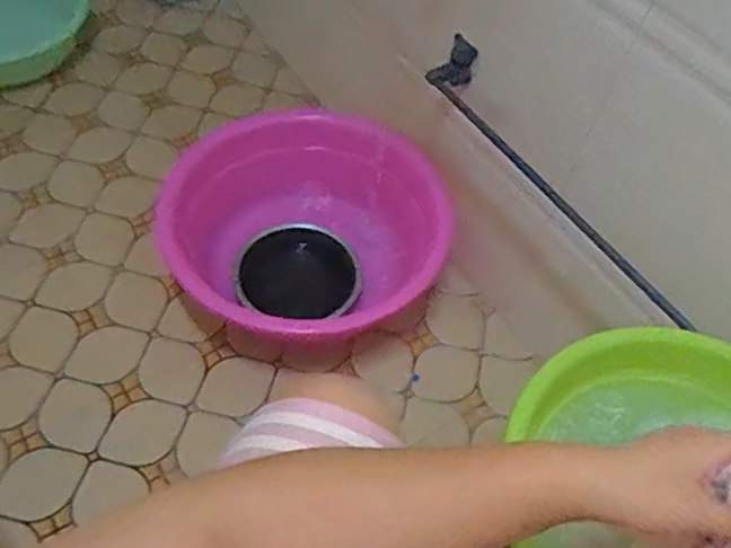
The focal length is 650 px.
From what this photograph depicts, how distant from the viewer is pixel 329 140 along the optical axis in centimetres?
113.8

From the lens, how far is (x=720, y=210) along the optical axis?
761 millimetres

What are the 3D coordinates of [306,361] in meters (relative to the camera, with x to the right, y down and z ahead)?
(-0.093, 0.138, 1.031)

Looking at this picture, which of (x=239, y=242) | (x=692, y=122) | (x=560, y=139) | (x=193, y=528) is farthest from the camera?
(x=239, y=242)

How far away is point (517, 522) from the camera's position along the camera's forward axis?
392 mm

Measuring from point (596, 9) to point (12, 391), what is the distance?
95.3cm

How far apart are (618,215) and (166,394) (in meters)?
0.70

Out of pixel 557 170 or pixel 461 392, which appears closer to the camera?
pixel 557 170

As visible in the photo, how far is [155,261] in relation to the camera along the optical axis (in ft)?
3.68

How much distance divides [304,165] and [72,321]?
18.01 inches

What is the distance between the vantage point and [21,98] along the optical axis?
1330mm

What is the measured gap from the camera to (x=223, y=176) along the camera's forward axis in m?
1.09

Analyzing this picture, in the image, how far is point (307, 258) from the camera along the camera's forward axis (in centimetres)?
105.3

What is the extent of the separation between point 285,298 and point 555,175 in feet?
1.46

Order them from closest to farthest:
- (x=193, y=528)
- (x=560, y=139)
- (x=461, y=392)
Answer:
1. (x=193, y=528)
2. (x=560, y=139)
3. (x=461, y=392)

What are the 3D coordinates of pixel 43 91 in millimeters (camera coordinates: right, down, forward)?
(-637, -361, 1296)

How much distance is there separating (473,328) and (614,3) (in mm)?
574

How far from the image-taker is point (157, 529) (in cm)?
35.0

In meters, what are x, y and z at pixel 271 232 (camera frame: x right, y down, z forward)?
(-0.158, -0.069, 1.099)

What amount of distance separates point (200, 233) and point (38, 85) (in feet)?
1.66

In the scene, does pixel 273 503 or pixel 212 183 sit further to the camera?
pixel 212 183

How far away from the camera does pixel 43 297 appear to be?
3.478 ft

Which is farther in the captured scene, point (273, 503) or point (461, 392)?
point (461, 392)
